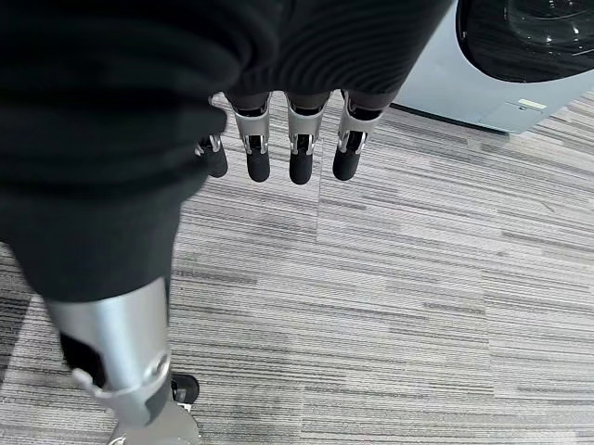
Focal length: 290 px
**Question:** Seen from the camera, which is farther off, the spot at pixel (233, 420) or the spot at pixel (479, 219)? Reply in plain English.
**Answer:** The spot at pixel (479, 219) is farther.

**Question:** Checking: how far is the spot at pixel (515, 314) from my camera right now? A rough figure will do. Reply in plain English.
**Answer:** The spot at pixel (515, 314) sits about 73 centimeters away.

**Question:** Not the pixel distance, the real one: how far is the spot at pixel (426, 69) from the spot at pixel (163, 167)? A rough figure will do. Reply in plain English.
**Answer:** Best guess: 86 centimeters.

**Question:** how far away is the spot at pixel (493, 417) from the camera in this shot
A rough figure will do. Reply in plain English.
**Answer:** Estimated at 64 centimeters.

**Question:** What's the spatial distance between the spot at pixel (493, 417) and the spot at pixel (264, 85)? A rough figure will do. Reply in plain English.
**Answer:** ~85 centimeters

